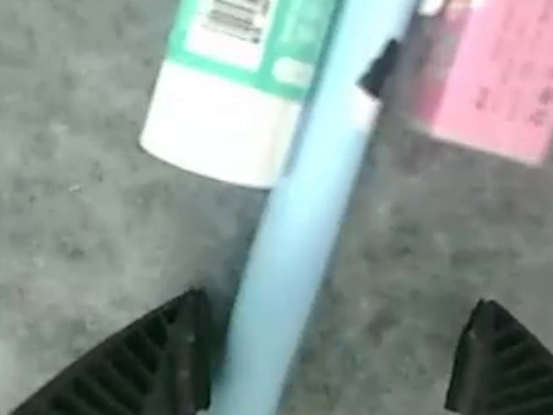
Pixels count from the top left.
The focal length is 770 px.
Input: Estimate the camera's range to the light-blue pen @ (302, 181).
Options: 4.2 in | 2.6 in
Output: 4.2 in
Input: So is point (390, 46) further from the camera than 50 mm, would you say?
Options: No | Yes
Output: Yes
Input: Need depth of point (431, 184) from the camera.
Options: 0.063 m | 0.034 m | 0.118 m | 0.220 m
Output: 0.118 m
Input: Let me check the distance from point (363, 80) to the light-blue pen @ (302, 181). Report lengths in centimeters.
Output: 1.6 cm
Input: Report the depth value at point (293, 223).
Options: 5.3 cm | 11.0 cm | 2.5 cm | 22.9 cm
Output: 11.0 cm
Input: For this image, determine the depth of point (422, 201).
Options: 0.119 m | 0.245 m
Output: 0.119 m
